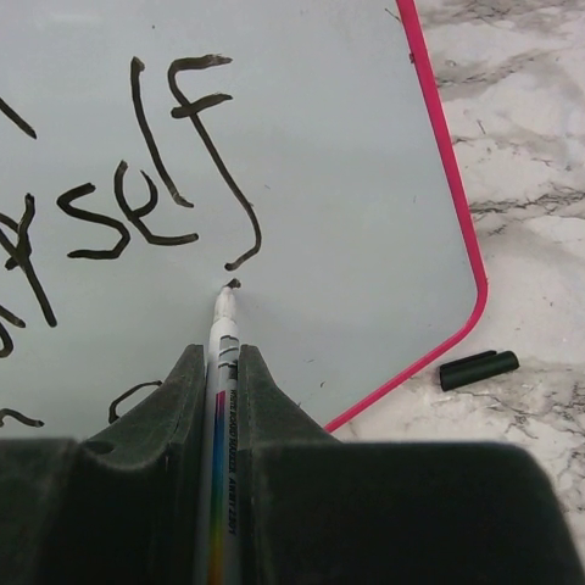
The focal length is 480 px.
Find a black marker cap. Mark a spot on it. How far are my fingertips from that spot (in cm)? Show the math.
Where the fingertips would meet: at (226, 358), depth: about 14.9 cm
Black marker cap: at (482, 366), depth: about 25.4 cm
Ahead = object depth - fingertip depth = 25.4 - 14.9 = 10.5 cm
Right of the fingertips: about 13.2 cm
Down from the fingertips: about 1.8 cm
Straight-line distance = sqrt(ahead^2 + right^2 + down^2) = sqrt(10.5^2 + 13.2^2 + 1.8^2) = 17.0 cm
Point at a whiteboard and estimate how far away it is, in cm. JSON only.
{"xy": [5, 118], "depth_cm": 14.1}
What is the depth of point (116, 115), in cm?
14.9
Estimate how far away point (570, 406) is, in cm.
25.1
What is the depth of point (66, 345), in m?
0.178
